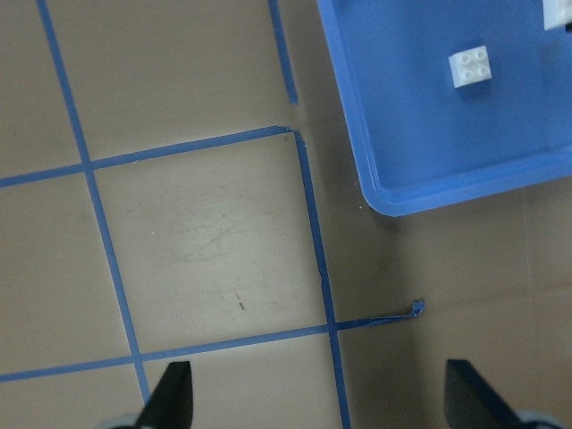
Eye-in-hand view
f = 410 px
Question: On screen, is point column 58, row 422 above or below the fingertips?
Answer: In the picture, point column 58, row 422 is below the fingertips.

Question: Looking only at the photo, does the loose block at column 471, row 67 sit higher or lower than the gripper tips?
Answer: In the photo, the loose block at column 471, row 67 appears higher than the gripper tips.

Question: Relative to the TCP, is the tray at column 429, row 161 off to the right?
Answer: Yes.

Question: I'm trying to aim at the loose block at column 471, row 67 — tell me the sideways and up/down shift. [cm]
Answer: Shift 18.0cm right and 18.4cm up.

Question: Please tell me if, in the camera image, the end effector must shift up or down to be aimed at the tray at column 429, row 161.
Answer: The gripper should go up.

